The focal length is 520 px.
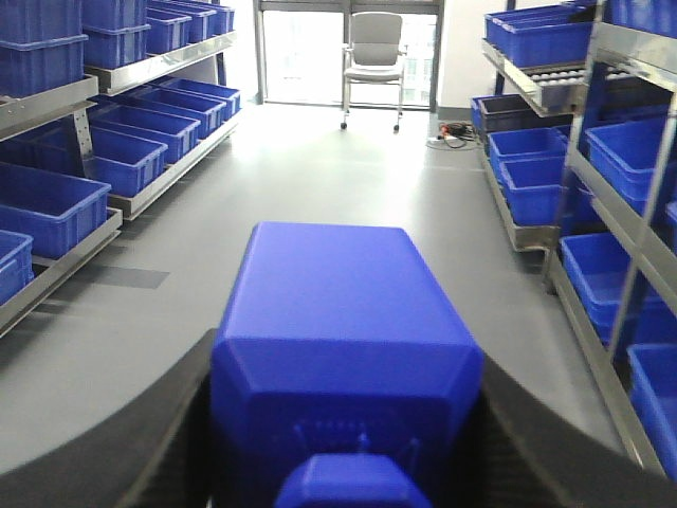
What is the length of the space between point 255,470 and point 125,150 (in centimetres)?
273.7

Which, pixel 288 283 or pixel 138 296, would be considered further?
pixel 138 296

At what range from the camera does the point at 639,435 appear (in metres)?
1.204

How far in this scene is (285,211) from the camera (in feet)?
9.108

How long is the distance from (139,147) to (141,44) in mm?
490

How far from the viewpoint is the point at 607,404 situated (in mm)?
1369

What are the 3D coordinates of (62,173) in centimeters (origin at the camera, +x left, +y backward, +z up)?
(118.0, -226.3, 27.5)

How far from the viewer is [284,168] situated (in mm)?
3423

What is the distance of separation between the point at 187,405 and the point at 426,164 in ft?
11.461

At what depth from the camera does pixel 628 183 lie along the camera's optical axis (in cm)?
135.3

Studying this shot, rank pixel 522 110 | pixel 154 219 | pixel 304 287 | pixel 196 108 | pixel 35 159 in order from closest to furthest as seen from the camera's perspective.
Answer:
pixel 304 287 < pixel 35 159 < pixel 154 219 < pixel 522 110 < pixel 196 108

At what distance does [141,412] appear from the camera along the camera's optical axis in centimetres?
8.4

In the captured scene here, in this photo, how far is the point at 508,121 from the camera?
2.906 m

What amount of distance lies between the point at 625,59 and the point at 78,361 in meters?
1.845

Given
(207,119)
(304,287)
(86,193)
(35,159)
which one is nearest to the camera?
(304,287)

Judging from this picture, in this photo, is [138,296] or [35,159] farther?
[35,159]

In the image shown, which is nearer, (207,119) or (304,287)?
(304,287)

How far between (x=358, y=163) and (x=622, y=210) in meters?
2.257

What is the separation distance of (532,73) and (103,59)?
176.2 centimetres

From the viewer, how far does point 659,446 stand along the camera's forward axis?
1.116 meters

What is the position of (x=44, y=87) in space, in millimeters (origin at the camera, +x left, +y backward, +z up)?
(941, -1694, 482)

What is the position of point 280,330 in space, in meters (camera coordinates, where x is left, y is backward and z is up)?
(0.010, -0.090, -0.016)

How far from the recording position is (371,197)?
2.973 meters
